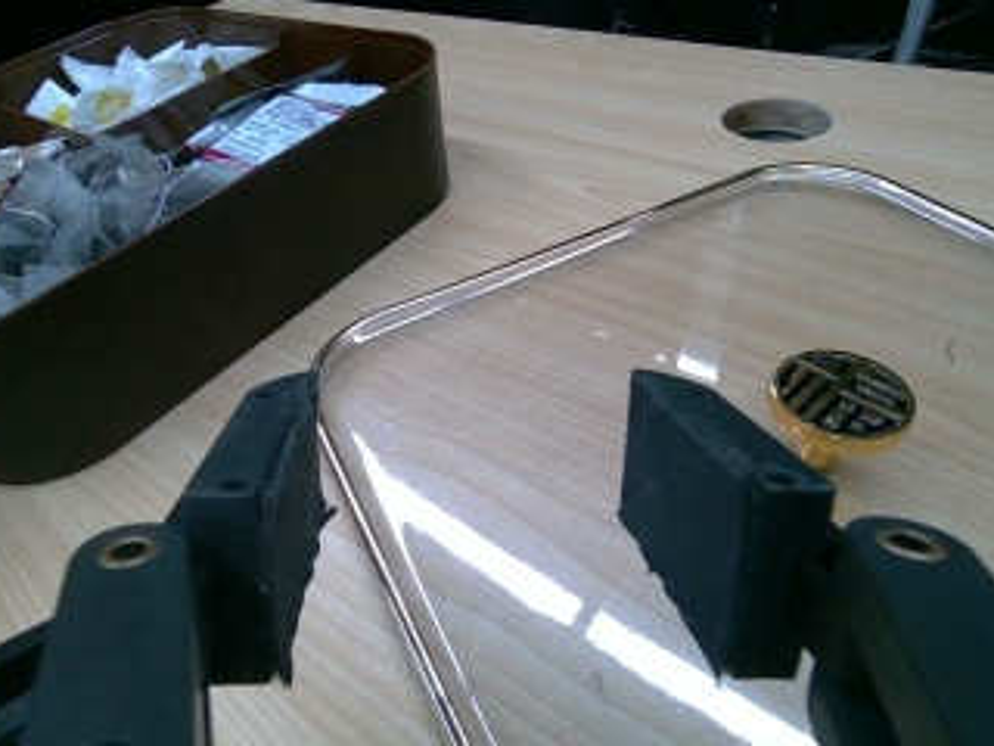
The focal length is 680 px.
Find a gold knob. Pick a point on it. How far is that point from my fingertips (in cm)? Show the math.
Where the fingertips would meet: at (468, 412), depth ≈ 11.2 cm
Gold knob: at (840, 396), depth ≈ 17.0 cm
Forward = object depth - fingertip depth = 17.0 - 11.2 = 5.8 cm
Right of the fingertips ≈ 9.9 cm
Down from the fingertips ≈ -0.1 cm
Distance = √(forward² + right² + down²) = √(5.8² + 9.9² + (-0.1)²) = 11.5 cm
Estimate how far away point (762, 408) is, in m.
0.207
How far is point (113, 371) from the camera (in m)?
0.221
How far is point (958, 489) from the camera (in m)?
0.179
